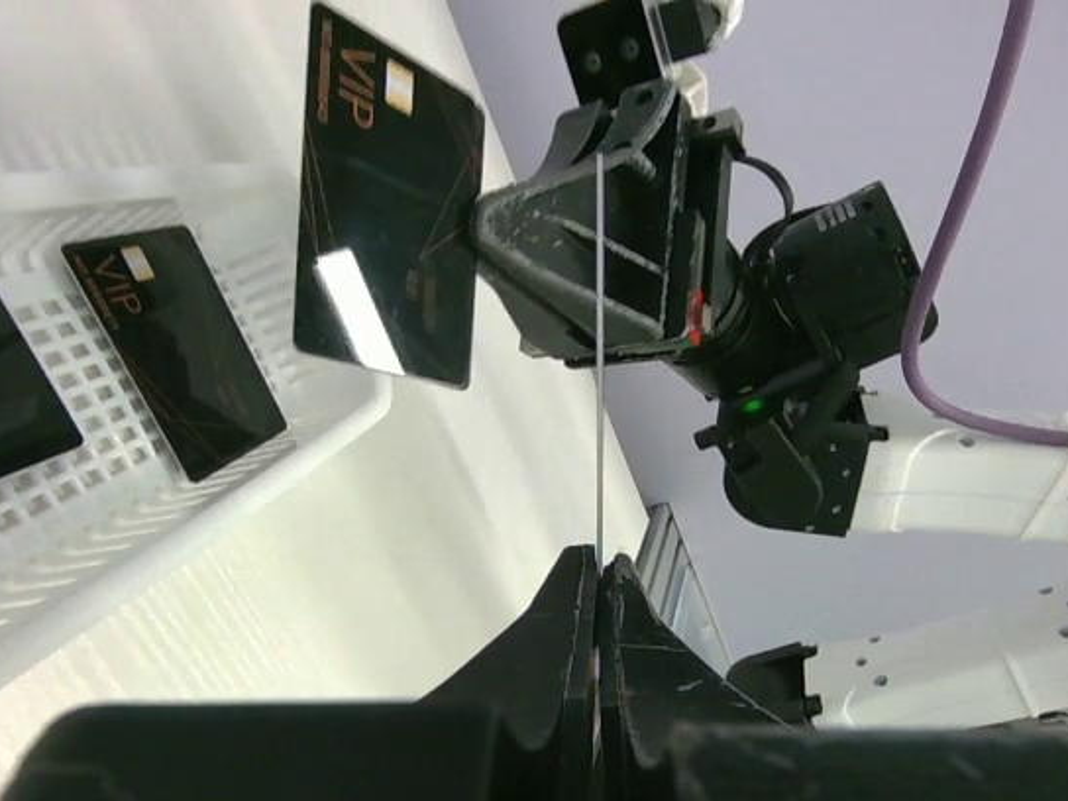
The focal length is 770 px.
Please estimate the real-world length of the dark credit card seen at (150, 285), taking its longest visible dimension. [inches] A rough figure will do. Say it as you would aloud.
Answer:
three inches
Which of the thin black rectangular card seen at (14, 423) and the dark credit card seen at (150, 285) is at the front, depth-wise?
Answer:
the thin black rectangular card
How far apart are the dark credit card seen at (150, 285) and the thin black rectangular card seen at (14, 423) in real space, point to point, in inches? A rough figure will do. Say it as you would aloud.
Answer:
three inches
